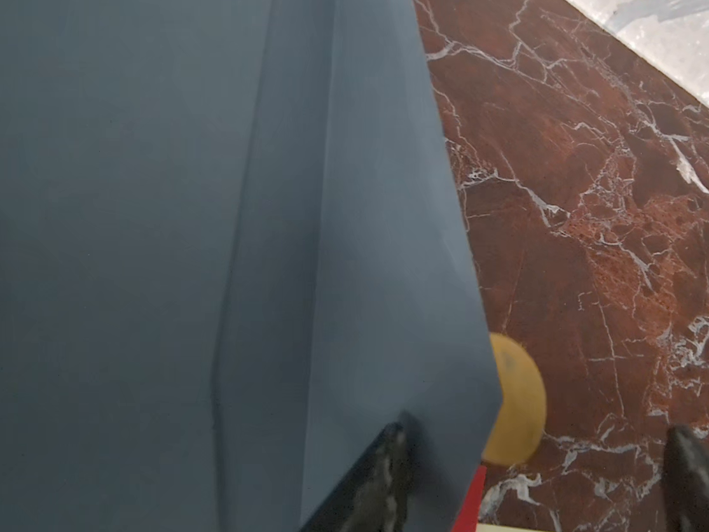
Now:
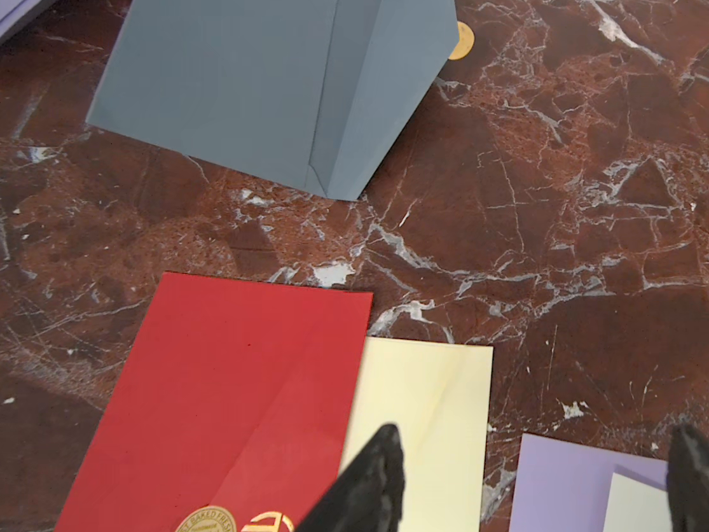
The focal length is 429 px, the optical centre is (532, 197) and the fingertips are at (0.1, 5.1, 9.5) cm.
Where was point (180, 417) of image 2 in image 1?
out of view
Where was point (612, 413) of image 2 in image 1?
out of view
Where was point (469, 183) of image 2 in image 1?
[571, 328]
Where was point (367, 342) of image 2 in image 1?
[476, 531]
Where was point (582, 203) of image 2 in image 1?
[673, 362]
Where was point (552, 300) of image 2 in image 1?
[651, 478]
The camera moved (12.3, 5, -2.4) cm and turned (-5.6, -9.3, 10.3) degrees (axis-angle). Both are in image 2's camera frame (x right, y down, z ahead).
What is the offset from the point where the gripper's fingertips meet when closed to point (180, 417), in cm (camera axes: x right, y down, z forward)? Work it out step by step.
Match in image 1: out of view, so can't triangulate
Depth ≈ 20.7 cm
Right of the camera ≈ -17.0 cm
Down from the camera ≈ 9.9 cm
From the fingertips = (right, down, depth) - fingertips = (-17.0, 9.9, 20.7) - (0.1, 5.1, 9.5) = (-17.1, 4.8, 11.2) cm
Is that point where the fingertips would close? no
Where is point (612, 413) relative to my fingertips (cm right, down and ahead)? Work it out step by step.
Match in image 1: out of view, so can't triangulate
Depth ≈ 25.3 cm
Right of the camera ≈ 4.7 cm
Down from the camera ≈ 11.9 cm
From the fingertips = (right, down, depth) - fingertips = (4.7, 11.9, 25.3) - (0.1, 5.1, 9.5) = (4.6, 6.8, 15.8) cm
Is that point where the fingertips would close? no
